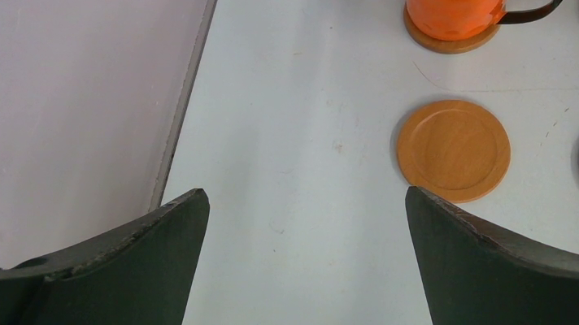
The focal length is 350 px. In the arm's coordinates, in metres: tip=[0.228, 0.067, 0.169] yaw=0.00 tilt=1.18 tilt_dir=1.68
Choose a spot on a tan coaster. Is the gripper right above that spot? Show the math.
Tan coaster: pixel (454, 143)
Where the gripper would land: (356, 226)
Gap right in the image ≈ 0.086 m
Gap up in the image ≈ 0.067 m
Image right, in the arm's axes = (cos(yaw), sin(yaw)) = (cos(0.00), sin(0.00)) = (1.000, 0.000)
Image up, in the arm's axes = (-sin(yaw), cos(yaw)) = (0.000, 1.000)
Move = gap right × image right + gap up × image up = 0.086 × (1.000, 0.000) + 0.067 × (0.000, 1.000) = (0.086, 0.067) m
Goal = tip + move = (0.228, 0.067) + (0.086, 0.067) = (0.314, 0.134) m
Length of the move = √(0.086² + 0.067²) = 0.109 m
Lined up (within 0.02 m)? 0.109 ≥ 0.02, so no
